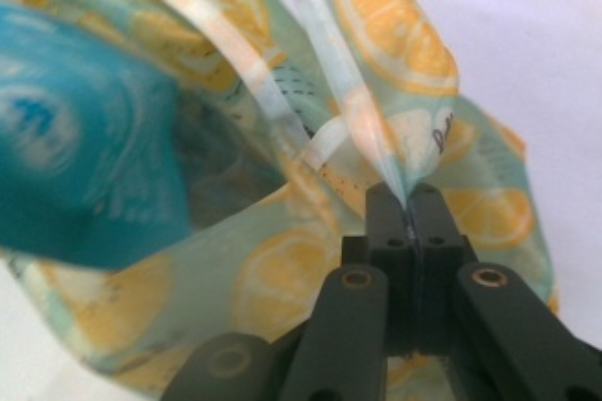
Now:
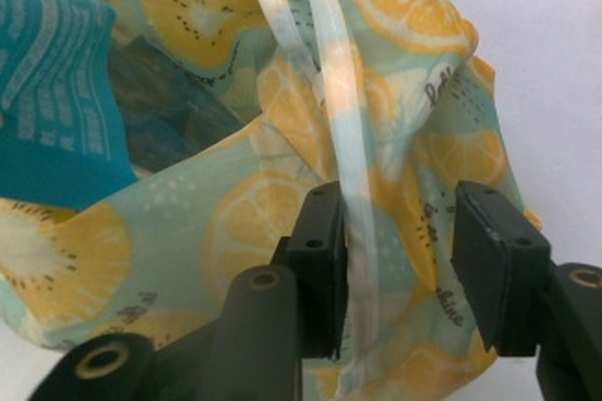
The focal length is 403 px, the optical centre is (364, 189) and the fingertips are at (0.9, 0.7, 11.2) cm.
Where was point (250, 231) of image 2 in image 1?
[278, 278]
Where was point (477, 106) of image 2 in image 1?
[503, 166]
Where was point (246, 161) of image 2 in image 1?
[280, 219]
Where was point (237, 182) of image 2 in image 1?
[271, 235]
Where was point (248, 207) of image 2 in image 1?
[282, 258]
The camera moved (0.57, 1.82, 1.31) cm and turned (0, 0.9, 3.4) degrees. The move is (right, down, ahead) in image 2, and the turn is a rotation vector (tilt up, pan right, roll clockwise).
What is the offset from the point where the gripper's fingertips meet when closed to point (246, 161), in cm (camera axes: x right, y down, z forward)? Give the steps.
Match in image 1: (280, 219)
Lens distortion: small
Corrected for the turn = (280, 219) rotated by (0, -0.9, -3.4) degrees = (275, 224)
Disparity in y = 224 - 161 = 63 px
Pixels from centre = 224 - 189 = 35 px
Depth = (focal length · move down - pixels from centre · move ahead) / disparity = (403 · 1.82 - 35 · 1.31) / 63 = (733.46 - 45.85) / 63 = 687.61 / 63 = 10.9 cm
Right of the camera = (x - centre x) · depth / focal length = (246 - 364) · 10.9 / 403 = -3.2 cm
Down from the camera = (y - centre y) · depth / focal length = (161 - 189) · 10.9 / 403 = -0.8 cm
From the fingertips = (right, down, depth) - fingertips = (-3.2, -0.8, 10.9) - (0.9, 0.7, 11.2) = (-4.1, -1.5, -0.3) cm
Is that point where the fingertips would close? maybe
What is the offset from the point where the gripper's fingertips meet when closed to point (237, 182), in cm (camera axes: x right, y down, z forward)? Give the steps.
Match in image 1: (271, 235)
Lens distortion: small
Corrected for the turn = (271, 235) rotated by (0, -0.9, -3.4) degrees = (267, 241)
Disparity in y = 241 - 182 = 59 px
Pixels from centre = 241 - 189 = 52 px
Depth = (focal length · move down - pixels from centre · move ahead) / disparity = (403 · 1.82 - 52 · 1.31) / 59 = (733.46 - 68.12) / 59 = 665.34 / 59 = 11.3 cm
Right of the camera = (x - centre x) · depth / focal length = (237 - 364) · 11.3 / 403 = -3.6 cm
Down from the camera = (y - centre y) · depth / focal length = (182 - 189) · 11.3 / 403 = -0.2 cm
From the fingertips = (right, down, depth) - fingertips = (-3.6, -0.2, 11.3) - (0.9, 0.7, 11.2) = (-4.5, -0.9, 0.1) cm
Is that point where the fingertips would close? maybe
